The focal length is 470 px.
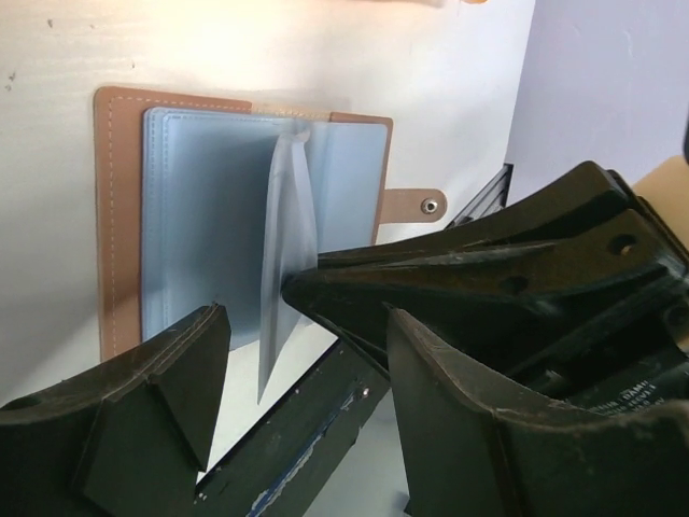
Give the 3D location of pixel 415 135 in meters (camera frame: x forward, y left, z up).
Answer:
(0.356, -0.052, 0.093)

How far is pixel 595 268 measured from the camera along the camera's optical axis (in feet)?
0.480

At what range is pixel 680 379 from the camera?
0.173 metres

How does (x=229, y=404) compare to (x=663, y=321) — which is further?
(x=229, y=404)

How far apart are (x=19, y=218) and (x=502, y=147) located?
63.1 centimetres

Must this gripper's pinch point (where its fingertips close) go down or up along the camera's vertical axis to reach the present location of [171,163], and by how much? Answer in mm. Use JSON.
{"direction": "up", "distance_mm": 51}

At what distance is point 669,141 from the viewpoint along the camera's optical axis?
0.626 m

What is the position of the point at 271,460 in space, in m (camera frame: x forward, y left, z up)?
(0.291, 0.046, -0.128)

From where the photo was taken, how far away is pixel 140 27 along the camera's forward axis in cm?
13.6

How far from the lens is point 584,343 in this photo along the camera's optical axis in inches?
6.10

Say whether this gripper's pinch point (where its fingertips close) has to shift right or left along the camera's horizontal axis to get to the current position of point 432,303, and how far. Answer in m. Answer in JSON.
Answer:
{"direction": "right", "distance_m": 0.043}

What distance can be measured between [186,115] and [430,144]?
0.877 ft

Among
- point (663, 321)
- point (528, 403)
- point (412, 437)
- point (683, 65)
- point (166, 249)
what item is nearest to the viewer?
point (528, 403)

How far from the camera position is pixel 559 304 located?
0.503ft

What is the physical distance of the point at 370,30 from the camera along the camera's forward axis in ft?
0.844

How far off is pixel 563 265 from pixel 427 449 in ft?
0.296

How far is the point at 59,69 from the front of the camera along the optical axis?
0.119 meters

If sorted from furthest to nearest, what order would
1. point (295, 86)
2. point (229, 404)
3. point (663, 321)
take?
point (229, 404)
point (295, 86)
point (663, 321)

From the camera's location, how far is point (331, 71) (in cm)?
23.3

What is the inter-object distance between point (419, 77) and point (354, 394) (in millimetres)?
251

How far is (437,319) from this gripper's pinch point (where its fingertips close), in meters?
0.050

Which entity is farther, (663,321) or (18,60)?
(663,321)

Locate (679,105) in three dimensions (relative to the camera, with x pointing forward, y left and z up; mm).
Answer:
(606, -420, 193)

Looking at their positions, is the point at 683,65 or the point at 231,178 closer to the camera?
the point at 231,178

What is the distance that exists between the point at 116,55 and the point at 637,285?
167mm

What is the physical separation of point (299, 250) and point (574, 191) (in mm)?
103

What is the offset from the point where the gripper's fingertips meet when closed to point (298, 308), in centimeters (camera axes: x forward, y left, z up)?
(2.8, 0.5, -0.1)
